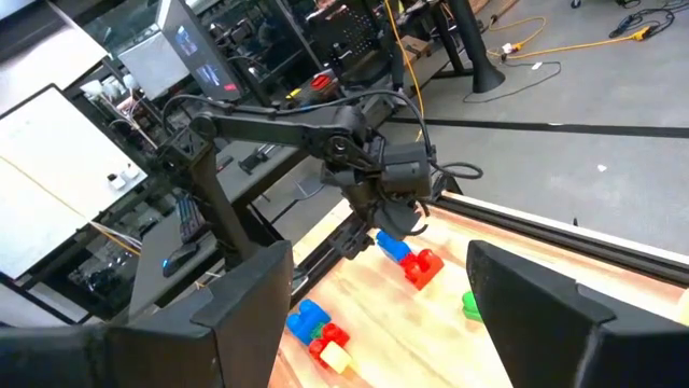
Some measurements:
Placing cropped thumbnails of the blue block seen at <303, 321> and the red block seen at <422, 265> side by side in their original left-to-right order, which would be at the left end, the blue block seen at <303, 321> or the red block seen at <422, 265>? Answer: The blue block
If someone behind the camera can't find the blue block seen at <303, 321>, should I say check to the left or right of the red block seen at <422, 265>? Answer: Left
